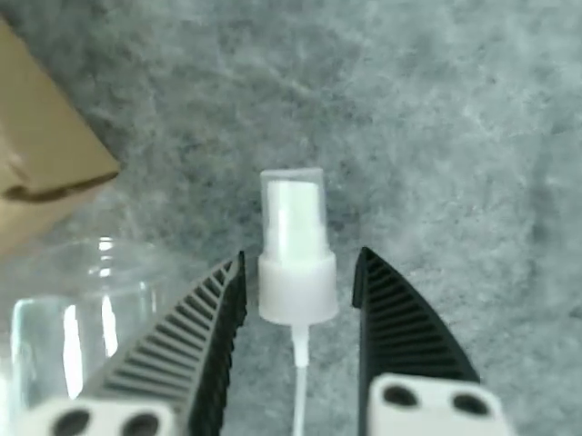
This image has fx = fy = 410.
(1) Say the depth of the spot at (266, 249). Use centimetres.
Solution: 11.9 centimetres
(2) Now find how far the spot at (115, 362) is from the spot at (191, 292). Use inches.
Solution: 1.1 inches
